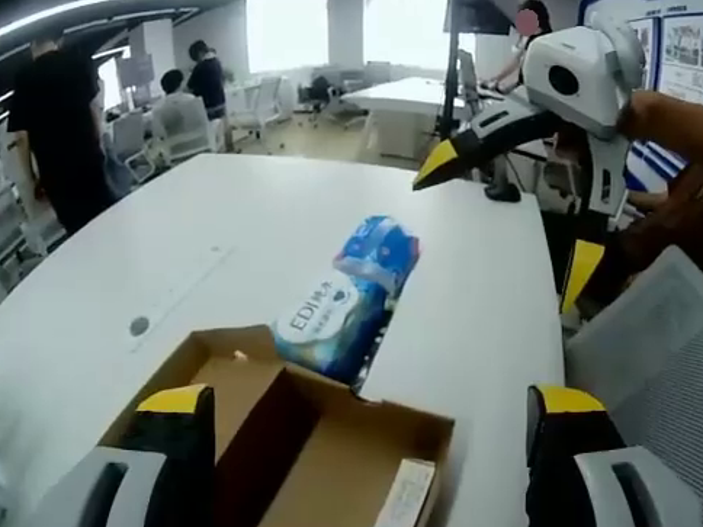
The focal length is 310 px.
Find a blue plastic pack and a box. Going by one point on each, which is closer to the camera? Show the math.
Blue plastic pack: pixel (379, 254), depth ≈ 44.1 cm
Box: pixel (310, 452), depth ≈ 26.3 cm
Comparison: 26.3 < 44.1
Closer to the camera: box
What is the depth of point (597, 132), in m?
0.153
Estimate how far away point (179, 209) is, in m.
0.672
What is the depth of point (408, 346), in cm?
37.4
